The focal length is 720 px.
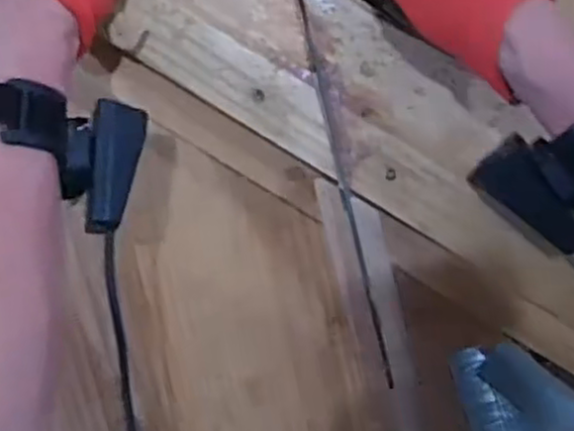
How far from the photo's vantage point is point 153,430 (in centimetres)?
50.6

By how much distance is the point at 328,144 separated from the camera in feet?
1.428

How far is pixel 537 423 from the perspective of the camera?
48.5 cm

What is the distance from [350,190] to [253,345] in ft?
0.447

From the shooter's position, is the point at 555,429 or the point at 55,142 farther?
the point at 555,429

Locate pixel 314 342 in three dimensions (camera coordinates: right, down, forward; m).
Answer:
(0.019, 0.087, 0.492)

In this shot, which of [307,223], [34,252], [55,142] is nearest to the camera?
[34,252]

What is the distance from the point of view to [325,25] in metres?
0.446

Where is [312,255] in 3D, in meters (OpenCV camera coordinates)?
(0.017, 0.027, 0.485)

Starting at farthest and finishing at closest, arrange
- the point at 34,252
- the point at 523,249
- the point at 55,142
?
the point at 523,249 → the point at 55,142 → the point at 34,252

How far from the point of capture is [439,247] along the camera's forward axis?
0.439 m

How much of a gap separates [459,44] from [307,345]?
0.229 m

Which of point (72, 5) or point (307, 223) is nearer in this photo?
point (72, 5)

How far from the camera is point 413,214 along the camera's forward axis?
435 mm

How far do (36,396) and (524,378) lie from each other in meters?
0.319

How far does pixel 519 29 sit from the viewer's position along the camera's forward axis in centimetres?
34.4

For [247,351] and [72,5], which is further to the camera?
[247,351]

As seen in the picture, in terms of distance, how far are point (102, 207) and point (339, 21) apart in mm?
185

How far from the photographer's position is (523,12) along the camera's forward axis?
0.345 m

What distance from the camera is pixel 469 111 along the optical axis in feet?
1.431

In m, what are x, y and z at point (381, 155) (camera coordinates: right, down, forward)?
(0.057, -0.037, 0.435)

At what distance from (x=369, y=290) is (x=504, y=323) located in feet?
0.304

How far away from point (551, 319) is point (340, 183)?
0.160 m
